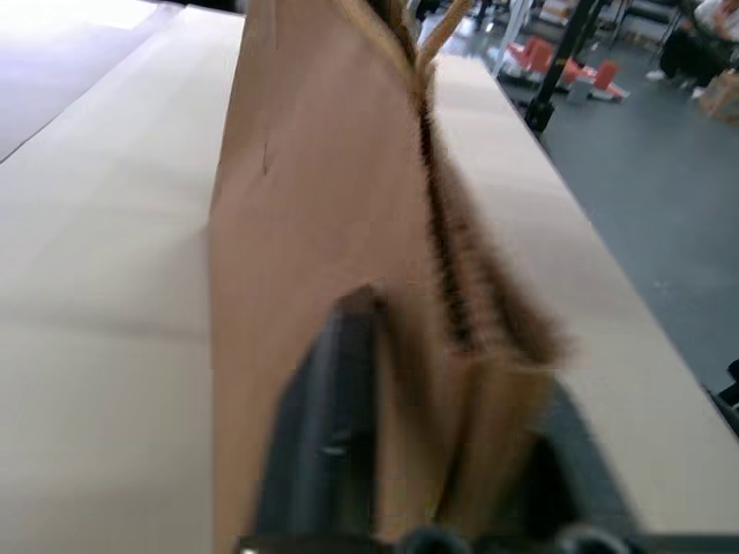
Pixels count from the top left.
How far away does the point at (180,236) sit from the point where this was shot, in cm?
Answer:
Roughly 24.9 centimeters.
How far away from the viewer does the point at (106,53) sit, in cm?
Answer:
Roughly 42.5 centimeters.
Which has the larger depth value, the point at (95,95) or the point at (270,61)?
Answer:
The point at (95,95).
